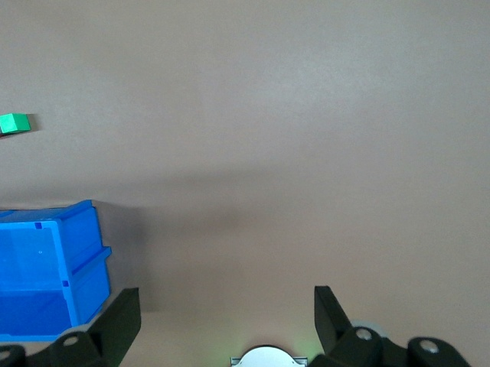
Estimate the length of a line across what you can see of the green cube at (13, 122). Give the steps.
Real span ≈ 3.9 cm
Edges: (13, 113), (15, 133)
Span in the image = √((15 - 13)² + (133 - 113)²) = 20 px
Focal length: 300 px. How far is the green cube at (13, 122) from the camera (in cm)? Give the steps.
Depth = focal length · real span / span in the image = 300 · 3.9 / 20 = 58.5 cm
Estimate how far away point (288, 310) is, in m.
0.687
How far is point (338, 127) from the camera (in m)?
0.588
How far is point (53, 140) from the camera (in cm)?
64.9
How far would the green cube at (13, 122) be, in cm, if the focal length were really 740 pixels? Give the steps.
Depth = focal length · real span / span in the image = 740 · 3.9 / 20 = 144.3 cm
